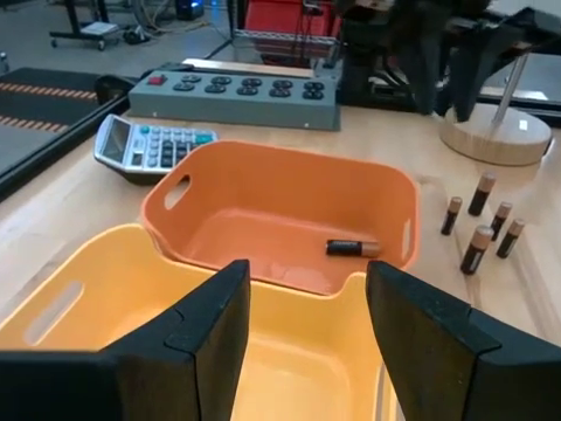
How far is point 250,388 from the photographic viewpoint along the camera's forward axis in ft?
0.842

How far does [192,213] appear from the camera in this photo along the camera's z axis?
1.215 ft

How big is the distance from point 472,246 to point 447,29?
0.185m

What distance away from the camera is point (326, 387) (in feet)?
0.845

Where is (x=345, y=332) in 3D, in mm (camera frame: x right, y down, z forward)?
(45, 84, 259)

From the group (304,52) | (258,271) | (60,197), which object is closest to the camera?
(258,271)

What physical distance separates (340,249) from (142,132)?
0.322 m

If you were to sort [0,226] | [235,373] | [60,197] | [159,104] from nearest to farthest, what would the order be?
[235,373] → [0,226] → [60,197] → [159,104]

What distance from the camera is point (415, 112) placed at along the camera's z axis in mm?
660

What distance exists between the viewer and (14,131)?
8.989 feet

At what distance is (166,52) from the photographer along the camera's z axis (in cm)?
446.7

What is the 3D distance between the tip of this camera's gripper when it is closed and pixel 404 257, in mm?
185

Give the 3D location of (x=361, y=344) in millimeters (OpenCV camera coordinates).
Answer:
(53, 87, 245)

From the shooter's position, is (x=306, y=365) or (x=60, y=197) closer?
(x=306, y=365)

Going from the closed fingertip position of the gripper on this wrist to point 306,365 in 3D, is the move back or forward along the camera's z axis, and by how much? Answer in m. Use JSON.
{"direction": "forward", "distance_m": 0.161}

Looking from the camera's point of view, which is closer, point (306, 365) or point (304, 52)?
point (306, 365)

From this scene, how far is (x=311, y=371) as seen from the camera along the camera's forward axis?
0.267 m

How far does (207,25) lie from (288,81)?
551.9cm

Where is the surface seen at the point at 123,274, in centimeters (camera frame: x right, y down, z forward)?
(-11.6, 4.7, 27.7)

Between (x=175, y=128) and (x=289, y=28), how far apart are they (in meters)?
2.682

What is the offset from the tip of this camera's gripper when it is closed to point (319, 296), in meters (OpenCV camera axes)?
(0.017, 0.038, 0.149)

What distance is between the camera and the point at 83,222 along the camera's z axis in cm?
39.9

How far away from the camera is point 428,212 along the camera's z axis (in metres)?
0.429

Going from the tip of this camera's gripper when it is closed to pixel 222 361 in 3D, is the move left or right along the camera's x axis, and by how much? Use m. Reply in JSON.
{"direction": "left", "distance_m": 0.021}

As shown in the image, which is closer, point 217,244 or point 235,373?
point 235,373

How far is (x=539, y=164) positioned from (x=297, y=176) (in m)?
0.374
